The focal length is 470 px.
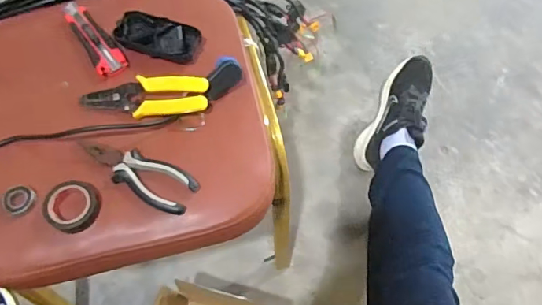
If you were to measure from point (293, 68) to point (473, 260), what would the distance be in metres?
0.582

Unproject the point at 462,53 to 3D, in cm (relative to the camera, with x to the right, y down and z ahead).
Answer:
(46.7, -24.2, 114.5)

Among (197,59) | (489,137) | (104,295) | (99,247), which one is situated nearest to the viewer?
(99,247)

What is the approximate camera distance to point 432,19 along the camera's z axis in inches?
46.72

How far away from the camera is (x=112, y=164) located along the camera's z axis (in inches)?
21.28

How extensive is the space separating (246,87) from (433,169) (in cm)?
57.8

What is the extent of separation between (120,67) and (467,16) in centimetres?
93.0

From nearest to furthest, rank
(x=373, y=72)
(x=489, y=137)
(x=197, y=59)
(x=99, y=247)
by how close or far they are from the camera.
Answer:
(x=99, y=247)
(x=197, y=59)
(x=489, y=137)
(x=373, y=72)

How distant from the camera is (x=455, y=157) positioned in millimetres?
1028

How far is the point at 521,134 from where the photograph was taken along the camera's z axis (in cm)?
107.8

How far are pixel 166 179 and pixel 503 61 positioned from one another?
3.069 ft

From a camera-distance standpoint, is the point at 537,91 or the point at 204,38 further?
the point at 537,91

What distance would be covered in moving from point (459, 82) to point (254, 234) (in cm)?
60.6

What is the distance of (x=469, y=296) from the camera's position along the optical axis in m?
0.918

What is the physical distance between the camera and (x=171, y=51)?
0.610 metres

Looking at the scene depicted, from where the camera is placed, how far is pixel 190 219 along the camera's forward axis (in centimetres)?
53.5

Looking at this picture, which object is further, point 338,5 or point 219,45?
point 338,5

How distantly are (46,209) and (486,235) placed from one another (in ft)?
2.720

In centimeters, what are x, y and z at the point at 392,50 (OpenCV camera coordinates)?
(30.4, -25.5, 117.8)

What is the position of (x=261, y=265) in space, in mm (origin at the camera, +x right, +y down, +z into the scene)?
(-19, 227, 942)

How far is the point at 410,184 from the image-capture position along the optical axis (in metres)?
0.825

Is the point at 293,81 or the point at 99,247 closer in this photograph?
the point at 99,247

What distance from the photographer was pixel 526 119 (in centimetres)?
108.2
